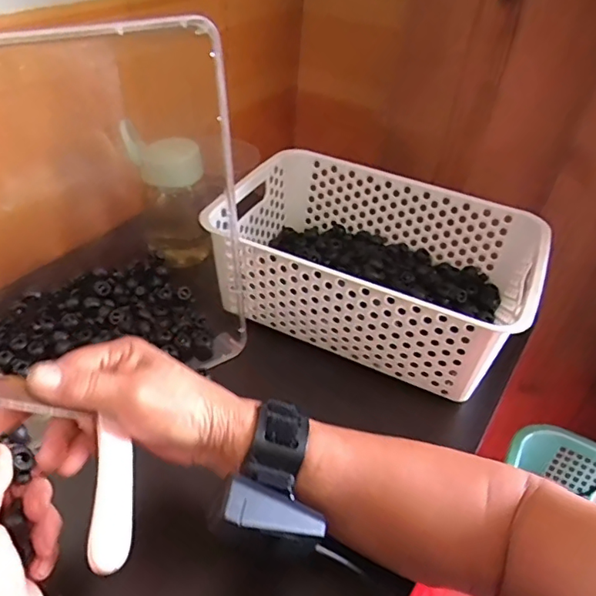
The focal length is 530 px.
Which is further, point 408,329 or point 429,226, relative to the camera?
point 429,226

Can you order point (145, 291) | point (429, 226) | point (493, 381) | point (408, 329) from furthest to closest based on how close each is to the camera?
point (429, 226)
point (145, 291)
point (493, 381)
point (408, 329)

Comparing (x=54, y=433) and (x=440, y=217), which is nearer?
(x=54, y=433)

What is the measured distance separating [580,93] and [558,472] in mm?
495

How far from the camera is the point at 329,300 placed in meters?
0.48

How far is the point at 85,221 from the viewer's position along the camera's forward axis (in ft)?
2.01

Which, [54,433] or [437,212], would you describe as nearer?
[54,433]

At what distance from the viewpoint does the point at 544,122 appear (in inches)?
22.72

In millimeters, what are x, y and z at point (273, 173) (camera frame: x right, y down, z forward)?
(-28, -145, 616)

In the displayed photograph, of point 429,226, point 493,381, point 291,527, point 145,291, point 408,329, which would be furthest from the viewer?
point 429,226

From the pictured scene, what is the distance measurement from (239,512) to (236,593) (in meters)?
0.14

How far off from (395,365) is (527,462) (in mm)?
368

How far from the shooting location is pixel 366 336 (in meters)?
0.48

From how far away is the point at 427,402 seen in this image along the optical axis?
1.824 feet

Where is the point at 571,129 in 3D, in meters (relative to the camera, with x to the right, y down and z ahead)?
(0.297, -0.183, 0.572)

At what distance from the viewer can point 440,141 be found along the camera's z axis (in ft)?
2.24

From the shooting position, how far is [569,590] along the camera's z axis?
280mm

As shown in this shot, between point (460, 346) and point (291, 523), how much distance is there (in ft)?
0.70

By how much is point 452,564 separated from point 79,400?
25.0cm

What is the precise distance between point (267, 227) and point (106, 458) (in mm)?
384

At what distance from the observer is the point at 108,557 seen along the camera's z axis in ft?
0.93

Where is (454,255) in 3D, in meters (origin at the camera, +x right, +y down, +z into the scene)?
(0.182, -0.050, 0.613)

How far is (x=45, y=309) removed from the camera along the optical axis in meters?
0.52
